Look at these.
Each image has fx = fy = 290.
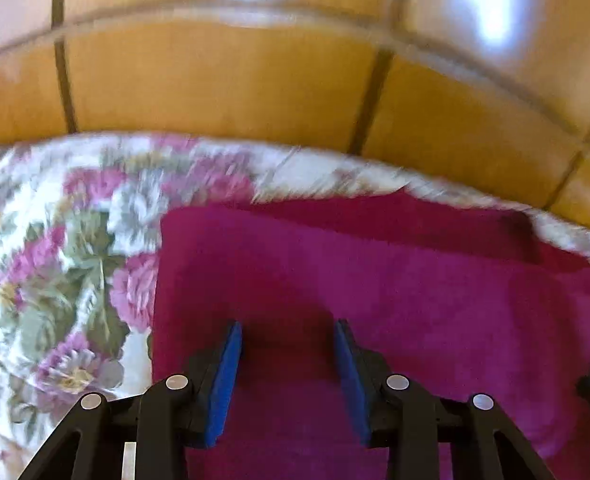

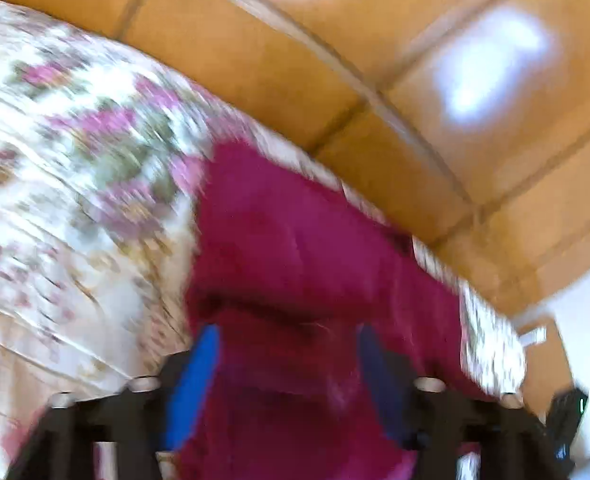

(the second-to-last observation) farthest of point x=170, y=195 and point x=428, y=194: point x=428, y=194
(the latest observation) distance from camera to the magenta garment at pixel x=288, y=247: 243 mm
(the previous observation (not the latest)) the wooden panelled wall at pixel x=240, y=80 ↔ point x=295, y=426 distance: 325 mm
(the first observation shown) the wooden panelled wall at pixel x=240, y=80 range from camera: 291 mm
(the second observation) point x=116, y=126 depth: 215 mm
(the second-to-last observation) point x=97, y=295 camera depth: 145 mm
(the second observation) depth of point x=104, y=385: 120 mm
